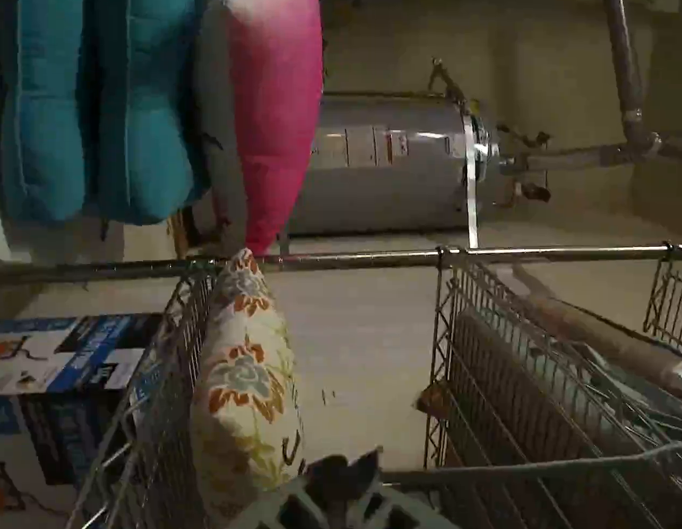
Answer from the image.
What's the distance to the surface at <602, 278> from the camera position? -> 7 feet
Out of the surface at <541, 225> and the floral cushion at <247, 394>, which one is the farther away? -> the surface at <541, 225>
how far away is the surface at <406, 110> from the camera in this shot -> 8 feet
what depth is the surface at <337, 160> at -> 8 feet
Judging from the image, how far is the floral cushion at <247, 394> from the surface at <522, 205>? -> 9 feet
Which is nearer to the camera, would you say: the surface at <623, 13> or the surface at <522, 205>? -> the surface at <623, 13>
